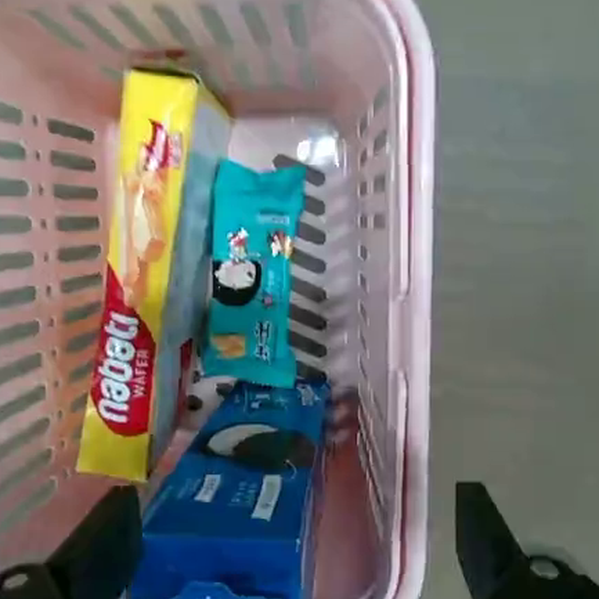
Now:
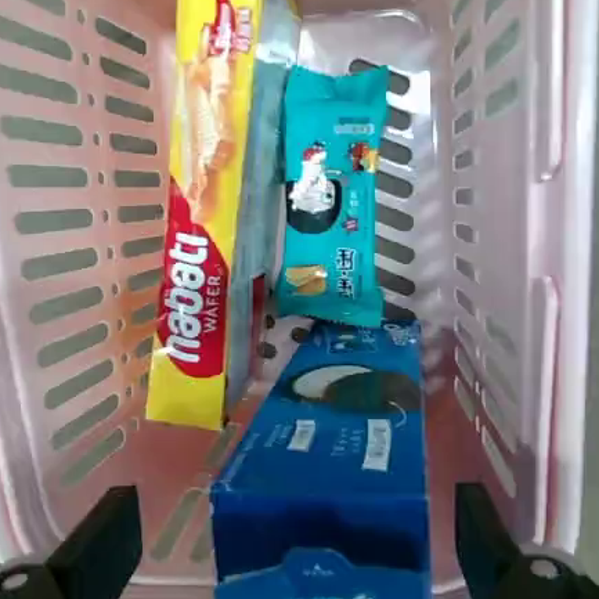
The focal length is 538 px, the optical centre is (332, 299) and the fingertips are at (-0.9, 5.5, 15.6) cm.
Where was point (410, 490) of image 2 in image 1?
[286, 536]
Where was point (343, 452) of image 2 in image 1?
[238, 503]
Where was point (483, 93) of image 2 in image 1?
[372, 208]
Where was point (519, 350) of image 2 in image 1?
[385, 424]
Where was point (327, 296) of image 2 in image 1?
[246, 360]
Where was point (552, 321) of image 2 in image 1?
[403, 408]
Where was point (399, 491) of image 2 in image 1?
[278, 537]
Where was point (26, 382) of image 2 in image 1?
out of view
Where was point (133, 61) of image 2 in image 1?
[81, 150]
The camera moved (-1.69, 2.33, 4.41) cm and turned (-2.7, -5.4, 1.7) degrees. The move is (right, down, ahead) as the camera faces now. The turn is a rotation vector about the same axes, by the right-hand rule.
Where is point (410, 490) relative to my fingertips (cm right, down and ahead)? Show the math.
Same point in image 1: (286, 536)
Lens distortion: small
Without the rotation = (286, 536) rotated by (2.7, 5.4, -1.7) degrees = (344, 506)
Parallax in x = 344 − 410 = -66 px
Pixels from centre = 344 − 332 = 12 px
Depth = (focal length × move right − pixels from centre × move ahead) / parallax = (538 × (-1.69) − 12 × 4.41) / (-66) = (-909.22 − 52.92) / (-66) = -962.14 / (-66) = 14.6 cm
Right of the camera = (x − centre x) × depth / focal length = (410 − 332) × 14.6 / 538 = 2.1 cm
Down from the camera = (y − centre y) × depth / focal length = (490 − 299) × 14.6 / 538 = 5.2 cm
Offset = (right, down, depth) − fingertips = (2.1, 5.2, 14.6) − (-0.9, 5.5, 15.6) = (3.0, -0.3, -1.0) cm
Between the fingers? maybe
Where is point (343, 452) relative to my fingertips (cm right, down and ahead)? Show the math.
Same point in image 1: (238, 503)
Lens distortion: small
Without the rotation = (238, 503) rotated by (2.7, 5.4, -1.7) degrees = (296, 474)
Parallax in x = 296 − 343 = -47 px
Pixels from centre = 296 − 332 = -36 px
Depth = (focal length × move right − pixels from centre × move ahead) / parallax = (538 × (-1.69) − (-36) × 4.41) / (-47) = (-909.22 − (-158.76)) / (-47) = -750.46 / (-47) = 16.0 cm
Right of the camera = (x − centre x) × depth / focal length = (343 − 332) × 16.0 / 538 = 0.3 cm
Down from the camera = (y − centre y) × depth / focal length = (452 − 299) × 16.0 / 538 = 4.6 cm
Offset = (right, down, depth) − fingertips = (0.3, 4.6, 16.0) − (-0.9, 5.5, 15.6) = (1.2, -0.9, 0.4) cm
Between the fingers? maybe
